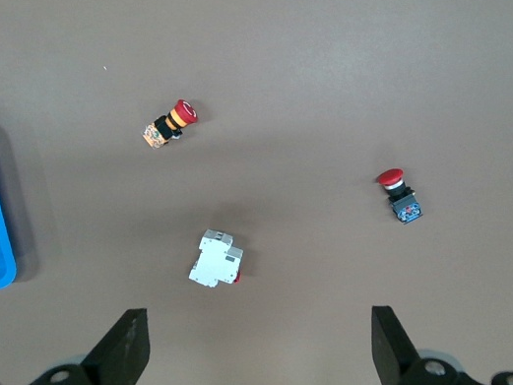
* **the white breaker at (216, 259) lateral displacement from the fingertips (centimeters; count right as positive):** -8.9
* **the white breaker at (216, 259) along-axis distance ahead of gripper (centimeters):** 40.3
